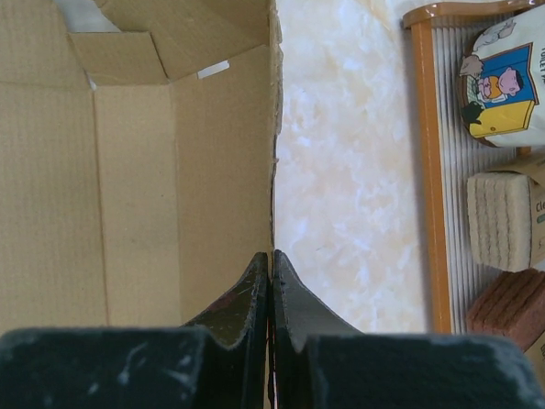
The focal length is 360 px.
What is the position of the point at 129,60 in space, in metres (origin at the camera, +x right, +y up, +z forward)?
(-0.082, 0.083, 0.209)

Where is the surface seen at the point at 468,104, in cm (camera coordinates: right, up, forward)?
(19.0, 9.7, 34.3)

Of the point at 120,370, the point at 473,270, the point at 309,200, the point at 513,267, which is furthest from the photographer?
the point at 473,270

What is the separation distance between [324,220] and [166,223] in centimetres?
14.2

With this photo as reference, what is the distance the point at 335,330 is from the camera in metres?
0.073

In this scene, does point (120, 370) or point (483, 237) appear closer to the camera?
point (120, 370)

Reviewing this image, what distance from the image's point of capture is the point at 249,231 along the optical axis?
18.1cm

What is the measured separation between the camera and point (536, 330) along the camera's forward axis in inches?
14.70

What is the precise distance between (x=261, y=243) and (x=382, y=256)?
21.5 cm

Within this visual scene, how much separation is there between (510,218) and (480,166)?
70 millimetres

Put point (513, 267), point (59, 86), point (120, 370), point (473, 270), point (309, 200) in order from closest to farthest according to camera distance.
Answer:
1. point (120, 370)
2. point (59, 86)
3. point (309, 200)
4. point (513, 267)
5. point (473, 270)

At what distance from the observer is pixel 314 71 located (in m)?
0.294

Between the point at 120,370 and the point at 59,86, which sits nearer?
the point at 120,370

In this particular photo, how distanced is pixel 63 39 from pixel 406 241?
1.086 feet

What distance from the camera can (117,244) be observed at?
0.710 feet

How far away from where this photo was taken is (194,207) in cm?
21.7

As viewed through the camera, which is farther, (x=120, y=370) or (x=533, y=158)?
(x=533, y=158)

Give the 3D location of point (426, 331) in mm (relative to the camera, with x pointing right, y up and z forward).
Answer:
(174, -144, 399)

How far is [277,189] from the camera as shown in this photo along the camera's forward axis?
0.289 m

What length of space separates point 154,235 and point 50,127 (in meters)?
0.082

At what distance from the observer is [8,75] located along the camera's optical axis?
18.9 cm

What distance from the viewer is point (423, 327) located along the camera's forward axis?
0.395 meters

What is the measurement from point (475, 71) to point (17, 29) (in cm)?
35.4
